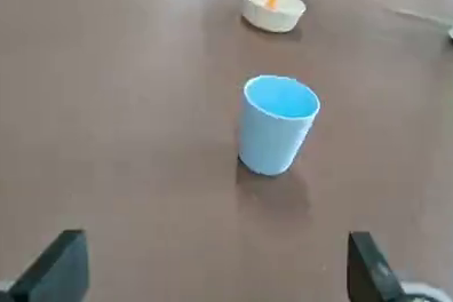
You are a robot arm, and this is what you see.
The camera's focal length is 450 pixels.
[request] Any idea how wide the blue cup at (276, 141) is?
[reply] ~0.066 m
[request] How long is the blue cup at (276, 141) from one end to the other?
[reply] ~0.102 m
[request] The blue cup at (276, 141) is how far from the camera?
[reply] ~0.436 m
